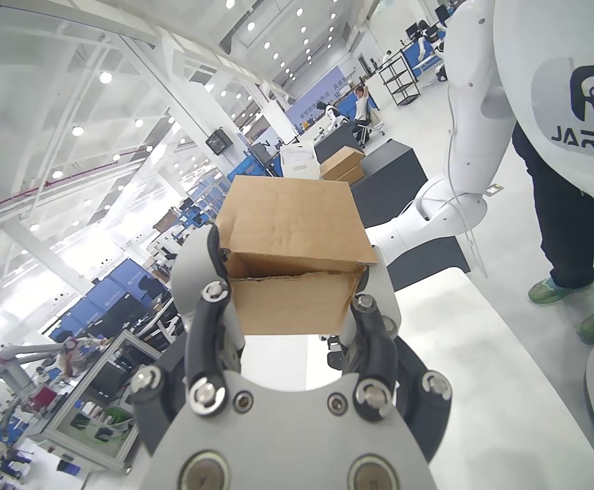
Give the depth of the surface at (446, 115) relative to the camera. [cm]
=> ~336.3 cm.
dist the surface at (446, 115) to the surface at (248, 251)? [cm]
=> ~462.4 cm.
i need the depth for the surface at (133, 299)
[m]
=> ~2.750 m.
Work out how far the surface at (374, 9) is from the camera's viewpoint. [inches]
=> ~214.3 in.
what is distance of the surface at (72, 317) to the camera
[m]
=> ~4.878 m.
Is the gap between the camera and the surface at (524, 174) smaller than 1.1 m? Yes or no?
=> No.
